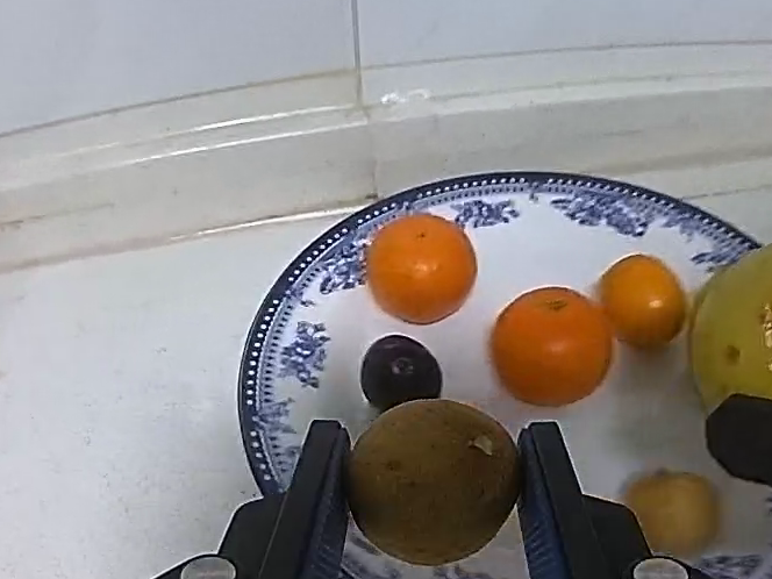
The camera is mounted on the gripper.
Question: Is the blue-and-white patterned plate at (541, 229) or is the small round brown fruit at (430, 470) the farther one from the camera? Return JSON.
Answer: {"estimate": "blue-and-white patterned plate"}

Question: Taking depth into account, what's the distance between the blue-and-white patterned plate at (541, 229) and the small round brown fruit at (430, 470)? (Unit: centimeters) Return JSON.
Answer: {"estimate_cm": 21.6}

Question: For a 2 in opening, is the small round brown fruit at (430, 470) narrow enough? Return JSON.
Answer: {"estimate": true}

